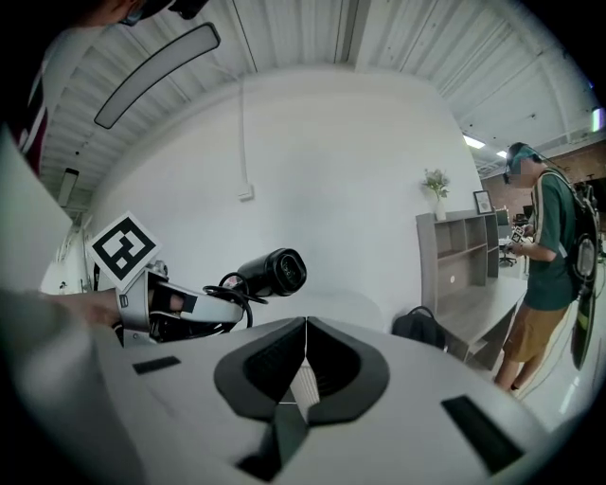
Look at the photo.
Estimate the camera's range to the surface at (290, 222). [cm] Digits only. 78.9
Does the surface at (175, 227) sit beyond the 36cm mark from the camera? Yep.
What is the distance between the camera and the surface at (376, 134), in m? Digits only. 0.754
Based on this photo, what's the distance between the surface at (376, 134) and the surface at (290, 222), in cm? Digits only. 81.9
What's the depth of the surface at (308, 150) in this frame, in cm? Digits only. 77.7
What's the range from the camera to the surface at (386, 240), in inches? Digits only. 30.1
